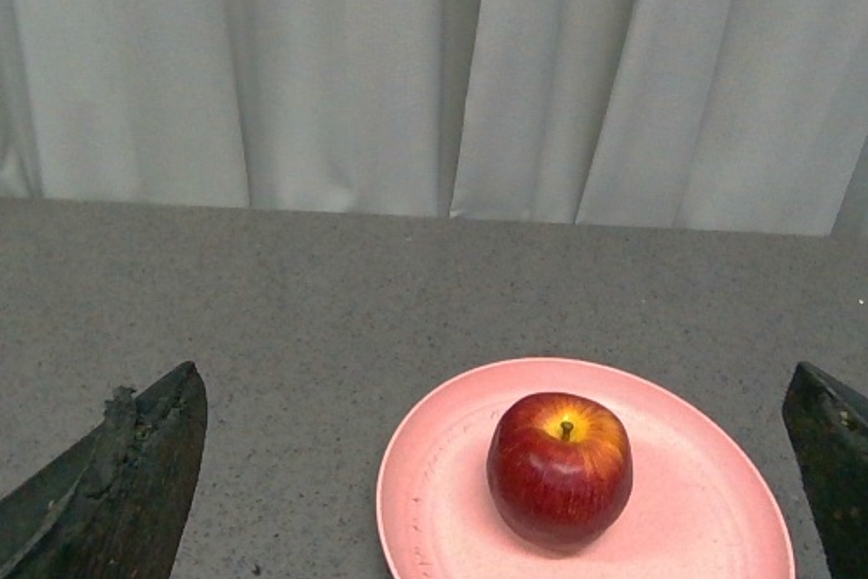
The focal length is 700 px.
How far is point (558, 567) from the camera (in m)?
0.380
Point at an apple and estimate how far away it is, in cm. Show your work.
Position in the image: (560, 470)
Opposite edges: (560, 393), (560, 543)
Size in pixels = 543 - 393 = 150 px
Physical size ~ 7.8 cm
Distance from the camera = focal length * physical size / size in pixels = 700 * 7.8 / 150 = 36.4 cm
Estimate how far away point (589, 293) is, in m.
0.610
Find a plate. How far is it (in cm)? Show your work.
Position in the image: (687, 564)
Opposite edges: (377, 511), (779, 511)
Size in pixels = 779 - 377 = 402 px
Physical size ~ 22.6 cm
Distance from the camera = focal length * physical size / size in pixels = 700 * 22.6 / 402 = 39.4 cm
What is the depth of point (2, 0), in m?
0.603
